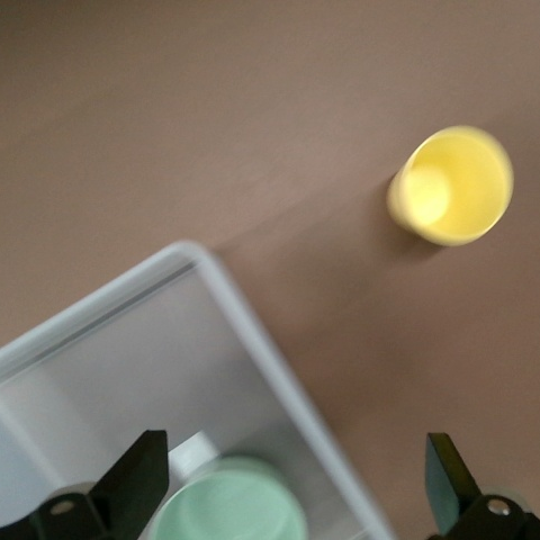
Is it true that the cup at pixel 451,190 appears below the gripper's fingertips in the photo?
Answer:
No.
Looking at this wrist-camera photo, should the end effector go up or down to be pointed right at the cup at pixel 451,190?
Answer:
Go up to aim at the cup at pixel 451,190.
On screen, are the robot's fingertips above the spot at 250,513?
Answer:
Yes.
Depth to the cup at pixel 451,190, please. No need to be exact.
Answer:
Close to 37 cm.
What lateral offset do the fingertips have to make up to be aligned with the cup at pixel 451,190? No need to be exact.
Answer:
Just about 12 cm right.
